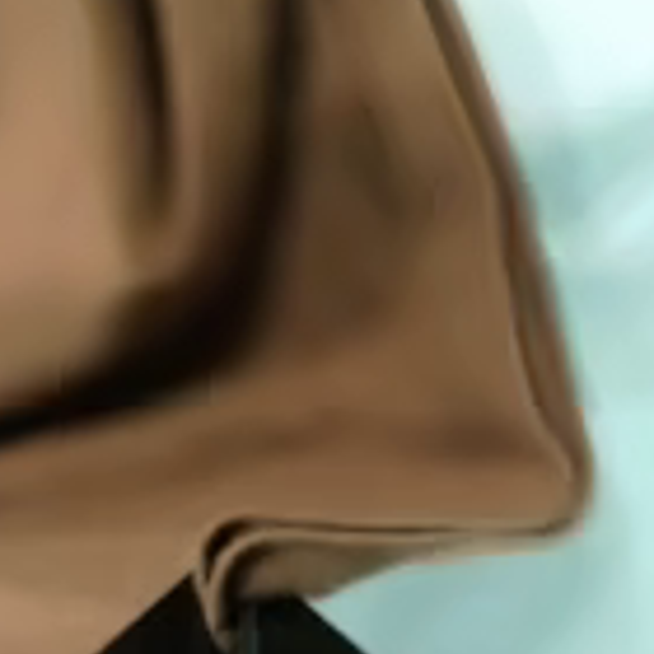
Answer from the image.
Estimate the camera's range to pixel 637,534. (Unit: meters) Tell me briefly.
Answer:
The range from the camera to pixel 637,534 is 0.218 m.
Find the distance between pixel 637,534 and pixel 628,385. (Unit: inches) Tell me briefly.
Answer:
The direct distance between pixel 637,534 and pixel 628,385 works out to 1.2 in.
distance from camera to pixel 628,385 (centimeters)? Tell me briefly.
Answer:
The distance from the camera to pixel 628,385 is 21.0 cm.
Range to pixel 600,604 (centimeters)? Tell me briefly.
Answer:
Along the camera's viewing axis, pixel 600,604 is 22.5 cm out.
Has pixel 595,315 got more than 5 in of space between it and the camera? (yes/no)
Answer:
yes
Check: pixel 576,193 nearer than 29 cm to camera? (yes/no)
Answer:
yes
